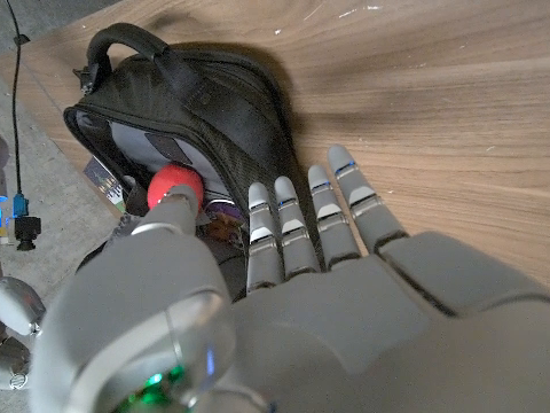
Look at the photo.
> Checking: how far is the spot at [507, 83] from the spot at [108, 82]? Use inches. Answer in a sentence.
My estimate is 15.8 inches.
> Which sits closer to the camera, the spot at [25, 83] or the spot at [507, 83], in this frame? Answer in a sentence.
It's the spot at [507, 83].
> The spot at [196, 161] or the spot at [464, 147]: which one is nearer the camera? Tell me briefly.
Should be the spot at [464, 147].
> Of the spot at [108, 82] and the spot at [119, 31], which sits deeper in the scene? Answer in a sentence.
The spot at [108, 82] is more distant.
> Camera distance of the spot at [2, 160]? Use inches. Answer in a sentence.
I'd say 12.4 inches.
